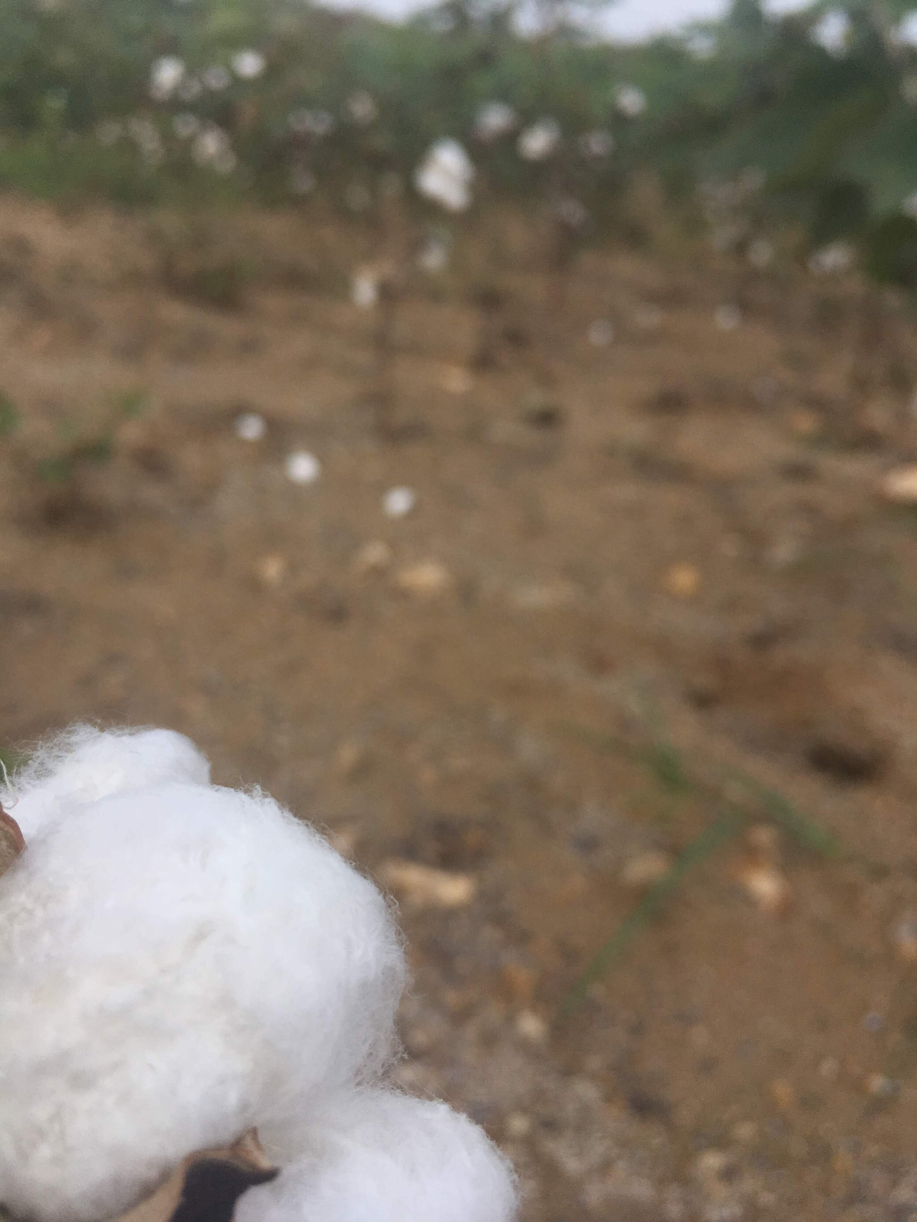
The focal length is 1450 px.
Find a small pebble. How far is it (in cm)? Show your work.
Location: (428, 885)
Opposite edges: (380, 873), (474, 895)
Apparent size = √((474 − 380)² + (895 − 873)²) = 97 px
Real size ≈ 4.4 cm
Distance from the camera = focal length × real size / apparent size = 1450 × 4.4 / 97 = 65.8 cm
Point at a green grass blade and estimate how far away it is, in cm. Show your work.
Location: (653, 905)
Opposite edges: (558, 1017), (736, 809)
Apparent size = √((736 − 558)² + (1017 − 809)²) = 274 px
Real size ≈ 12.3 cm
Distance from the camera = focal length × real size / apparent size = 1450 × 12.3 / 274 = 65.1 cm
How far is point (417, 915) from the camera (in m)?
0.645
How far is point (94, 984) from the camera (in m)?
0.335
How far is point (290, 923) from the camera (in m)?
0.341
